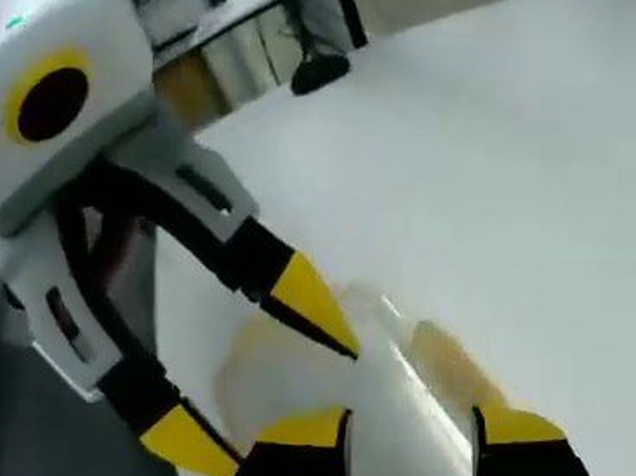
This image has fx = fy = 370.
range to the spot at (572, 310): 19.5 cm.
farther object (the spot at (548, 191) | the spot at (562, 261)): The spot at (548, 191).
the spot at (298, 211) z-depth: 36.1 cm.
